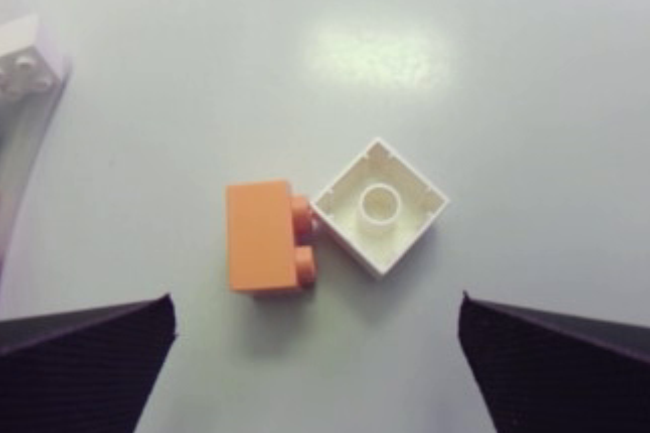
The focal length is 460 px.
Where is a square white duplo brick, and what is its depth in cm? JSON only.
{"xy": [379, 206], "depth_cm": 14.5}
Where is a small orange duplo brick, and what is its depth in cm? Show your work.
Position in the image: (264, 240)
Opposite edges: (269, 182), (272, 290)
Size in the image = √((272 - 269)² + (290 - 182)²) = 108 px
Actual size ≈ 3.1 cm
Distance = focal length · actual size / size in the image = 460 · 3.1 / 108 = 13.2 cm
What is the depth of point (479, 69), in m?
0.175
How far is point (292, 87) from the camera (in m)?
0.177
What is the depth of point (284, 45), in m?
0.183
